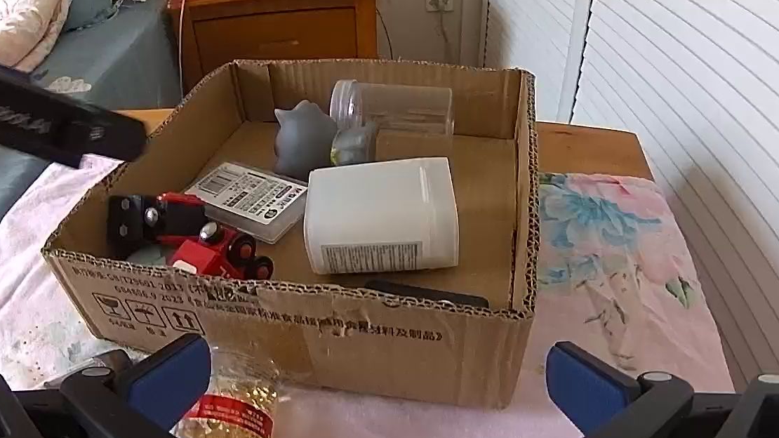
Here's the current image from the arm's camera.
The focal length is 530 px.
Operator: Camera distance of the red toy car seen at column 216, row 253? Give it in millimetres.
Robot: 252 mm
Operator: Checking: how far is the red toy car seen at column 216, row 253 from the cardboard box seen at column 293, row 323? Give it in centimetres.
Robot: 6.0 cm
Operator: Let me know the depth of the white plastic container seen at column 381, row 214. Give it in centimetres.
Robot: 27.9 cm
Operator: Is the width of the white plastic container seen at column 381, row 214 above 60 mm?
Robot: Yep
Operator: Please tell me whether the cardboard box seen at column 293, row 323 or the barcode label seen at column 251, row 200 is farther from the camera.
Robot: The barcode label
